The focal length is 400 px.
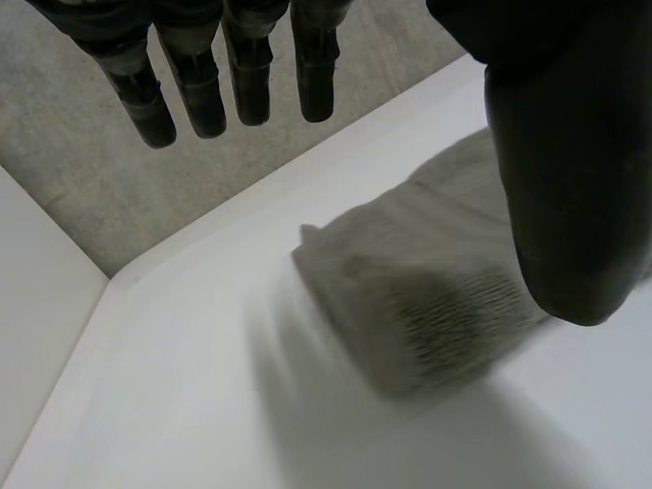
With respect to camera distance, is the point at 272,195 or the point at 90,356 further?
the point at 272,195

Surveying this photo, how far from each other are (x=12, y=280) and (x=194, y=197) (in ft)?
0.885

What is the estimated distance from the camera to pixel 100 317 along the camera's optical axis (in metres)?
0.496

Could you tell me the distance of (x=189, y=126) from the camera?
0.602m

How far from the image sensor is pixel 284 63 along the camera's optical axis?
606 mm

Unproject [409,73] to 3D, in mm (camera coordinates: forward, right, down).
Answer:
(662, 136, -290)

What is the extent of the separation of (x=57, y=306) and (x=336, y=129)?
0.470 metres

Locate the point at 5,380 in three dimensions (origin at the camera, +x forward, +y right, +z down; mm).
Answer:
(360, -292, 121)

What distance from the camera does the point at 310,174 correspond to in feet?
1.851

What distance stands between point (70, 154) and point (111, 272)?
7.50 inches

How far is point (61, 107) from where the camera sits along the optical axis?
21.68 inches

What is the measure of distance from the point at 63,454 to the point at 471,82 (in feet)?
2.079

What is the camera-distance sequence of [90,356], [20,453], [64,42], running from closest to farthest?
1. [20,453]
2. [90,356]
3. [64,42]

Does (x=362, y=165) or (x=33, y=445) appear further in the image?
(x=362, y=165)

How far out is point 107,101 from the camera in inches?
22.15

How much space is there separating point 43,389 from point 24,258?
0.180 metres

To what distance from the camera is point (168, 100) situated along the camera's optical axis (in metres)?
0.583

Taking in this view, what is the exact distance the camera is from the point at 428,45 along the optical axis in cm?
65.4

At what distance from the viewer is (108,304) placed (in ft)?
1.708

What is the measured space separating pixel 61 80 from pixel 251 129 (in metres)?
0.261

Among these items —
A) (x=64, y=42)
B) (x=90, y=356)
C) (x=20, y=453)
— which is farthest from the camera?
(x=64, y=42)

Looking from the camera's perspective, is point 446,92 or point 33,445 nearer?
point 33,445

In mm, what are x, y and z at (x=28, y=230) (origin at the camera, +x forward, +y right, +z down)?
(516, -390, -22)
